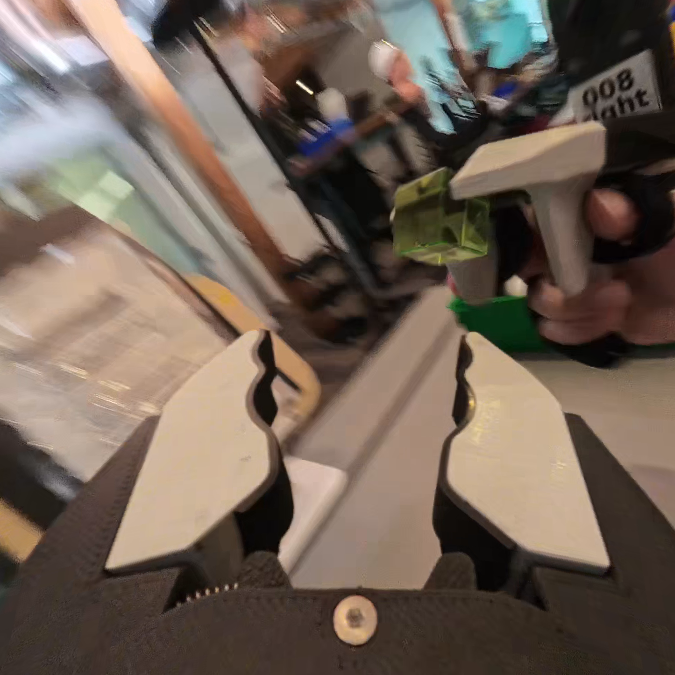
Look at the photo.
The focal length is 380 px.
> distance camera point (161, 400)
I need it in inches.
18 inches
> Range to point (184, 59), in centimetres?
354 centimetres
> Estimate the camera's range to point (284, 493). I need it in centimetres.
8 centimetres
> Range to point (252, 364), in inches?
4 inches
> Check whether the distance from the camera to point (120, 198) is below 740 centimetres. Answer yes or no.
yes
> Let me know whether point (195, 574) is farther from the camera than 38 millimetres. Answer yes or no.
yes
